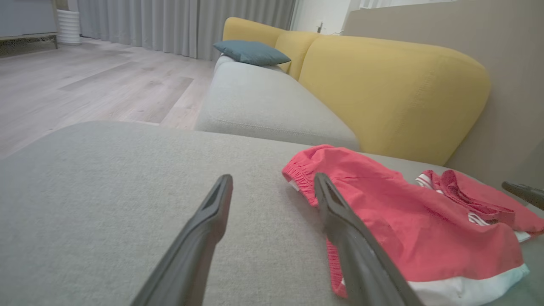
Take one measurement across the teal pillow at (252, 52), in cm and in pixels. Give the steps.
Real size ≈ 66.3 cm
Endpoints: (213, 45), (290, 59)
Size in pixels = sqrt((290 - 213)^2 + (59 - 45)^2) = 78 px
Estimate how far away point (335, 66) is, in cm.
108.3
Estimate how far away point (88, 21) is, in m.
2.88
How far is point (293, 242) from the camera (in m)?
0.24
